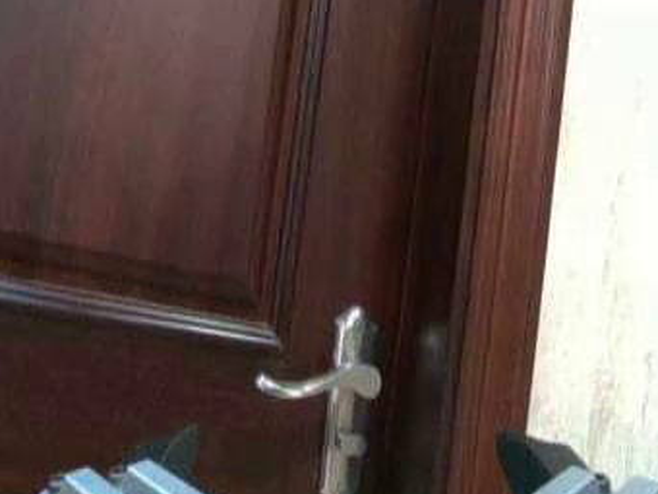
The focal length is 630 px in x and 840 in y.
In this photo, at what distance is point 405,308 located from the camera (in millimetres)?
618

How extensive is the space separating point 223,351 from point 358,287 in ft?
0.459

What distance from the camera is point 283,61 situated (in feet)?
1.950

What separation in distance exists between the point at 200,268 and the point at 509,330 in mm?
277

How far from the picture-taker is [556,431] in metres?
0.582

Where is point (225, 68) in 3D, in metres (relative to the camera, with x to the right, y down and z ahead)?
(-0.097, -0.123, 0.578)

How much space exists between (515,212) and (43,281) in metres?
0.407

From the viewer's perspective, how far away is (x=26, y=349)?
1.723 ft

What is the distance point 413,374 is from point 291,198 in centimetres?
17.0

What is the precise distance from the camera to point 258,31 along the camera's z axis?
0.586 metres

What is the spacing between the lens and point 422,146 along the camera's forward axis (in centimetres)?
62.8

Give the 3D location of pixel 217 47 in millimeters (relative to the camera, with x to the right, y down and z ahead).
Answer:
(-103, -137, 575)

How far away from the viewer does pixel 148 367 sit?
0.556 meters

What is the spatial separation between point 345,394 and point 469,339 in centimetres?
13.1

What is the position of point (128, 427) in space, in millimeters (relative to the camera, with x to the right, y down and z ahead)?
(-177, 118, 552)

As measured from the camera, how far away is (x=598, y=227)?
0.594 metres

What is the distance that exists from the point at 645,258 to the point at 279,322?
35.3cm

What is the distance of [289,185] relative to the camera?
599 mm
